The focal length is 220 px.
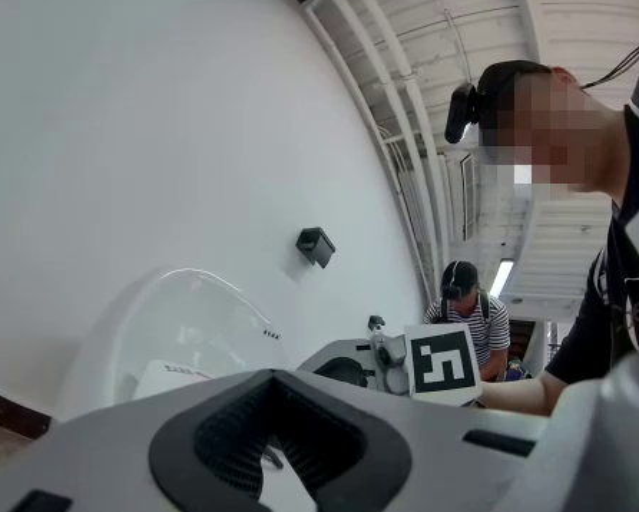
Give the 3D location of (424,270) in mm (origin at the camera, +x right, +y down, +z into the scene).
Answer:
(1622, 205, 3280)

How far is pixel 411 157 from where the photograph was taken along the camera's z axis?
80.89 inches

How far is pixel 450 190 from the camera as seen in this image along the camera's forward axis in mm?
2264

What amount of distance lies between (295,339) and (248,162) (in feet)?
2.525

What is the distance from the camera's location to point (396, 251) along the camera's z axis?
216.7 centimetres

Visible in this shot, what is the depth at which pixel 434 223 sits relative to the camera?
2.651 m

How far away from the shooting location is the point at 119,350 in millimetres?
141

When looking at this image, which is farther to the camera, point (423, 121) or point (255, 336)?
point (423, 121)

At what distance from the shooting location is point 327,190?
1.233m

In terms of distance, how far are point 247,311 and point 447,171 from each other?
97.33 inches

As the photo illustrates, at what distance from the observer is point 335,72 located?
5.359ft

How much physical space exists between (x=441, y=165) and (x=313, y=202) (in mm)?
1742

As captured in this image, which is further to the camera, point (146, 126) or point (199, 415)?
point (146, 126)

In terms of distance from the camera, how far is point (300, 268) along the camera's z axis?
979mm

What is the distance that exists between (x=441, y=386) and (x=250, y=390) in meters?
0.159

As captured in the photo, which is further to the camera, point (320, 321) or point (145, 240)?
point (320, 321)

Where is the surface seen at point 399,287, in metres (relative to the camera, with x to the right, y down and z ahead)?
(0.800, 0.307, 2.159)

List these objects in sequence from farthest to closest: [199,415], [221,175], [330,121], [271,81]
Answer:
[330,121] > [271,81] > [221,175] > [199,415]

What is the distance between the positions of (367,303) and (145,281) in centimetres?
145.8

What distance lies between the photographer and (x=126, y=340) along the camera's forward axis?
0.554 feet

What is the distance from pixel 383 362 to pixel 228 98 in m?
0.983

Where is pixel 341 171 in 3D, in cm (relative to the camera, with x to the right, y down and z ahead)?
(15.7, -55.7, 140.9)

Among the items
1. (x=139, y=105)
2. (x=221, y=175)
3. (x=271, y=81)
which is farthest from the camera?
(x=271, y=81)
